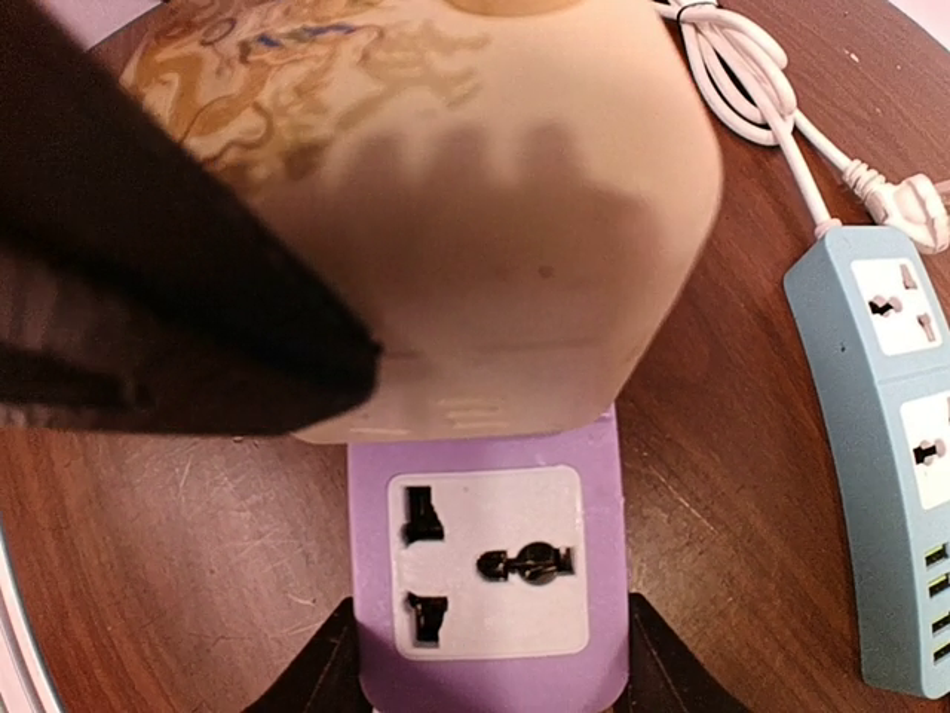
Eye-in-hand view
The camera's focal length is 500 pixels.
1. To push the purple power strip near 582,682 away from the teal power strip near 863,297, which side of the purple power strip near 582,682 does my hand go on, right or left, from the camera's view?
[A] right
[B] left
A
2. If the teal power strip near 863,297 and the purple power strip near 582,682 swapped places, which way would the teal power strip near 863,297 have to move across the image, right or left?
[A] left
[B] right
A
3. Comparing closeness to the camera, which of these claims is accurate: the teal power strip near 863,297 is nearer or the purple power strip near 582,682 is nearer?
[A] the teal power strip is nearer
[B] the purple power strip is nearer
B
